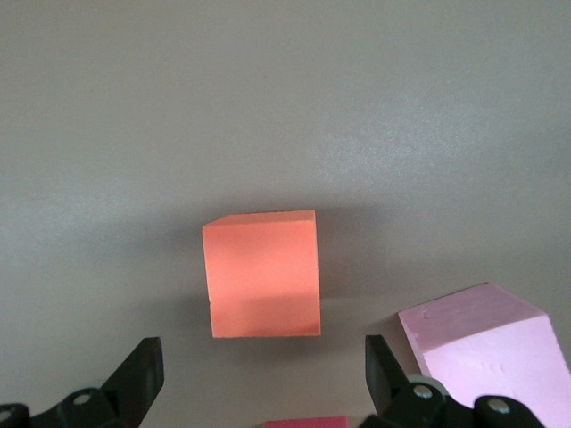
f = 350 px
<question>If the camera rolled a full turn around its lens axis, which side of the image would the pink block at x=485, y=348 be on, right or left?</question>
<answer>right</answer>
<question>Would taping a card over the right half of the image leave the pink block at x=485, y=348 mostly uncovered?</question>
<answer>no</answer>
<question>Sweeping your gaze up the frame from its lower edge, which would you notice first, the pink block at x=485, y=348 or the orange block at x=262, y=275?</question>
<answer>the pink block</answer>
